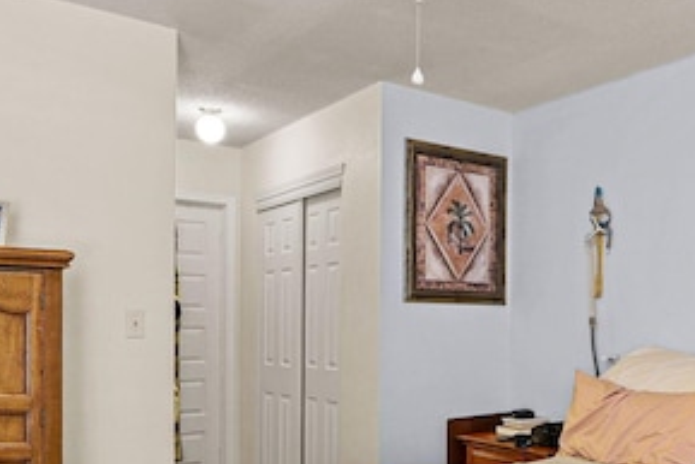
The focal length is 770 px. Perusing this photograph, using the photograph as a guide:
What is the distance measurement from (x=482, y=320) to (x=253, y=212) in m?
1.94

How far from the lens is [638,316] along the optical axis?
346cm

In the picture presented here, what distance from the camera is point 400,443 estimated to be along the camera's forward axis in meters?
3.78

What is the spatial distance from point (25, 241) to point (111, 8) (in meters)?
0.97

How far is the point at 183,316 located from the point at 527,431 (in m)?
2.74

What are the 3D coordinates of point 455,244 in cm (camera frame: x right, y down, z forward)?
(58, 7, 408)

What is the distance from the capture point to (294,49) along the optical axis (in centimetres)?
360

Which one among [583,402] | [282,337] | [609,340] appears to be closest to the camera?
[583,402]

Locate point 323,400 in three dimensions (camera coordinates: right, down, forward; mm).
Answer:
(-131, 969, 4378)

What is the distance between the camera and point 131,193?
337 cm

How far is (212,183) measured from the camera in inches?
216

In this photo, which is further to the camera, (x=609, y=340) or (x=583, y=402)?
(x=609, y=340)

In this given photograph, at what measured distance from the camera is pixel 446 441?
3.91 metres

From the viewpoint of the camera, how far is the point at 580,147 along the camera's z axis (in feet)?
12.8

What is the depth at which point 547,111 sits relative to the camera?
4.13 m

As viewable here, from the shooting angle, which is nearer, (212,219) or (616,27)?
(616,27)

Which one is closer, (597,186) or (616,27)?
(616,27)

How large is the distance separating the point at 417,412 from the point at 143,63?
6.59 feet

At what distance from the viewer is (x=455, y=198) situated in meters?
4.11

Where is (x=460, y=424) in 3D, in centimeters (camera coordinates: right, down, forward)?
(60, 102, 393)

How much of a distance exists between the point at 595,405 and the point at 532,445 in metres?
0.56

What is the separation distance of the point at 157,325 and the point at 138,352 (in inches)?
5.2

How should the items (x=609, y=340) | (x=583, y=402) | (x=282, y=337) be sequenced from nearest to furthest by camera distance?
1. (x=583, y=402)
2. (x=609, y=340)
3. (x=282, y=337)
